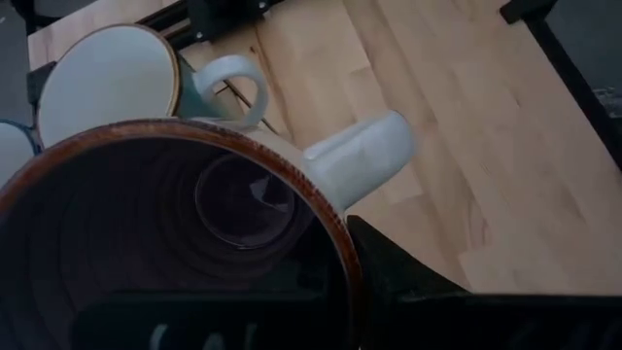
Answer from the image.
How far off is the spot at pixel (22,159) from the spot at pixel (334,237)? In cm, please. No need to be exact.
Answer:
23
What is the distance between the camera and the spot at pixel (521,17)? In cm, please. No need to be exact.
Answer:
39
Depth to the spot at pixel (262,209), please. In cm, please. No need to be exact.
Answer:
13
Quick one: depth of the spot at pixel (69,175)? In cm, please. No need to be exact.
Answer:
8
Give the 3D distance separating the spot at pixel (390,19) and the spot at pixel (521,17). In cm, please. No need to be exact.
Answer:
16
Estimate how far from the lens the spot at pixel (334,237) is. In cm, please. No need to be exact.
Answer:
8
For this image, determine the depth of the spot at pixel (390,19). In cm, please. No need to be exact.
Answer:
44
